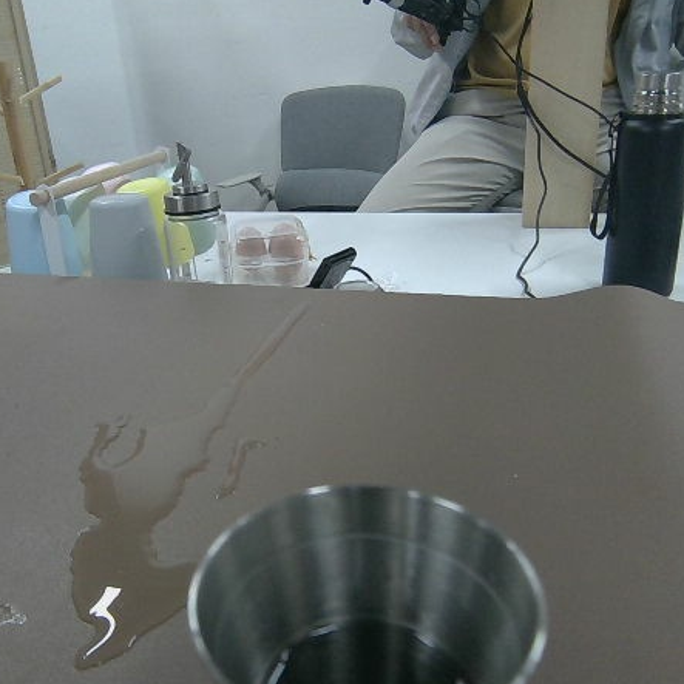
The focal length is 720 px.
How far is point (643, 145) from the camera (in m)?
0.704
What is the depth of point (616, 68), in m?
1.324
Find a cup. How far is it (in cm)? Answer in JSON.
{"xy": [355, 609], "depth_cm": 19.1}
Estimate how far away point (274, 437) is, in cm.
36.5
